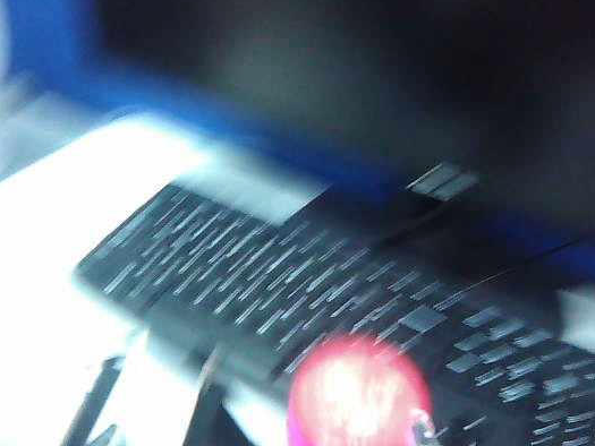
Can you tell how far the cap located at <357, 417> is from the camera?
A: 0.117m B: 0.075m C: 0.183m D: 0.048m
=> A
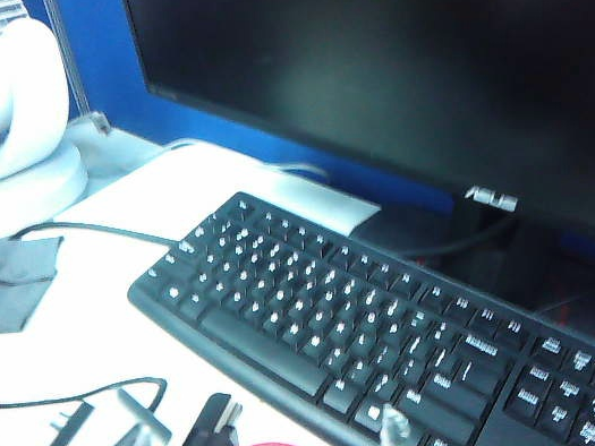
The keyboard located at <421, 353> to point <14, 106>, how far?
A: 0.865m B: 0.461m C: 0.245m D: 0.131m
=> B
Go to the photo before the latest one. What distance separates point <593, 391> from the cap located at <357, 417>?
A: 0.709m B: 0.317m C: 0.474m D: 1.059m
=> B
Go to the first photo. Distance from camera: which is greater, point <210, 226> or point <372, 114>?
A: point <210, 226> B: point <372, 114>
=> A
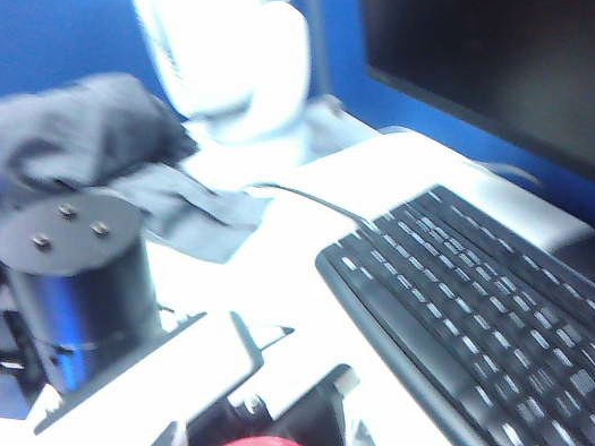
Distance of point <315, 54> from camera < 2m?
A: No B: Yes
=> B
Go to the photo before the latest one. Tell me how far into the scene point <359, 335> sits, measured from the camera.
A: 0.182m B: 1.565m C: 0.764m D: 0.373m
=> D
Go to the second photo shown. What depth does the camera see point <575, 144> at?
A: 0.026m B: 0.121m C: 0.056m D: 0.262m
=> D
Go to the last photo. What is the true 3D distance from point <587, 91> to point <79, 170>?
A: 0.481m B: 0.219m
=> A
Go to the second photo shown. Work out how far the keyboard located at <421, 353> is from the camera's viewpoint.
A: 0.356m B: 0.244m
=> A
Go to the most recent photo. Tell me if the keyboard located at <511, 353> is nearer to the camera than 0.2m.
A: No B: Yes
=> A
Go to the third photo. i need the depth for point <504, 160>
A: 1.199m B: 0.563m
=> B
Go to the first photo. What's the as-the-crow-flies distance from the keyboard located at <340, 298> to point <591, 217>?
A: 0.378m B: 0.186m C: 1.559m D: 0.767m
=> B
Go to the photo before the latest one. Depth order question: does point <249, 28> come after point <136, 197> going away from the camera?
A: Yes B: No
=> B
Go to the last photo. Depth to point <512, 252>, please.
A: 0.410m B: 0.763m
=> A
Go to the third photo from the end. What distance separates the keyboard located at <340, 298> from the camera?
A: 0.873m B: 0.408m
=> B
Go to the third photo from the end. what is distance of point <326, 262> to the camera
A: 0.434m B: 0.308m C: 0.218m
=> A
